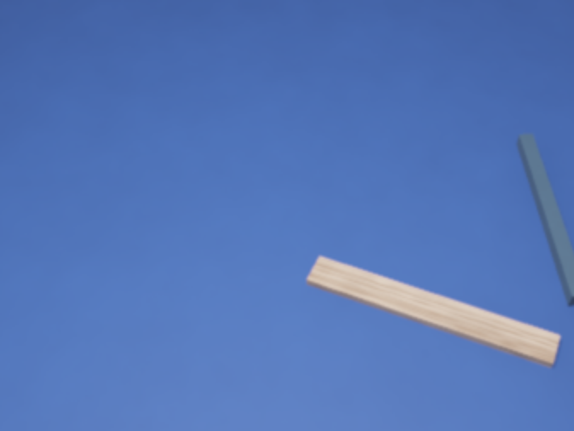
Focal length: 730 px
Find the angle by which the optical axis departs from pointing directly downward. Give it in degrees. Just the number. 42
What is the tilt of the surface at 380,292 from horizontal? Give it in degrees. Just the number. 0
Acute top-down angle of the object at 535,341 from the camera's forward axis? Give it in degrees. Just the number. 62
